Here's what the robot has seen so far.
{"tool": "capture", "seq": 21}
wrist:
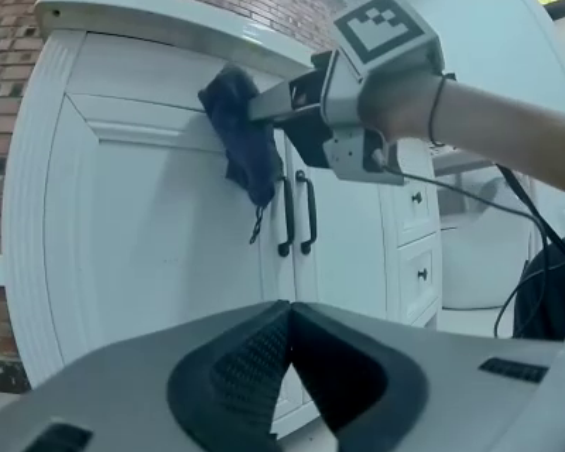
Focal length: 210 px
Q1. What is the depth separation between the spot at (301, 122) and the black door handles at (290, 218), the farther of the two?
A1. 9.6cm

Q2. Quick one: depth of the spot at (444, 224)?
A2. 86.6cm

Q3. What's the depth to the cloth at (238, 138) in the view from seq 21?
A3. 21.3cm

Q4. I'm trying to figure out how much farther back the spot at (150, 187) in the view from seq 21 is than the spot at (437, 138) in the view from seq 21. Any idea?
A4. 7.5cm

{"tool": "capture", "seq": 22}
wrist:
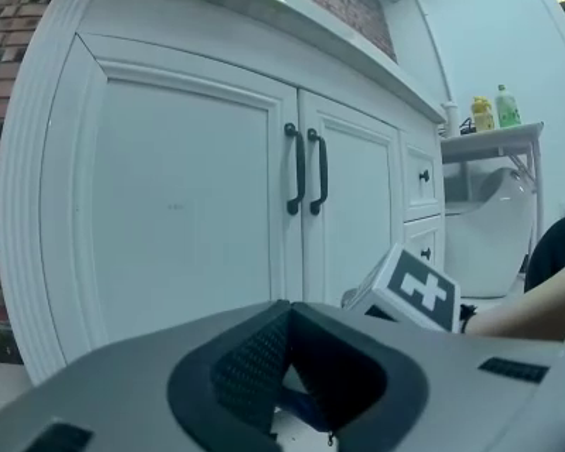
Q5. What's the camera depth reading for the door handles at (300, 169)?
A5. 26.7cm

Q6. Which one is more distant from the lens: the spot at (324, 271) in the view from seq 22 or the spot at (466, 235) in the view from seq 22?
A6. The spot at (466, 235) in the view from seq 22

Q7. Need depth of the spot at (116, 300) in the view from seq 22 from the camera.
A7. 18.1cm

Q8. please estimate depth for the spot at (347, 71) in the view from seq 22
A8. 33.4cm

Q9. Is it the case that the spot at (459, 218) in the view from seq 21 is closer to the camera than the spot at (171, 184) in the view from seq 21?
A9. No

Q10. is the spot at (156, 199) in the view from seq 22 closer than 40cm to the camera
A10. Yes

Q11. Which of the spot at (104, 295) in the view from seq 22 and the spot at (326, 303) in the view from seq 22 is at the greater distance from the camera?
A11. The spot at (326, 303) in the view from seq 22

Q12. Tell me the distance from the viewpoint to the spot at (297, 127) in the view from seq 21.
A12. 20.4cm

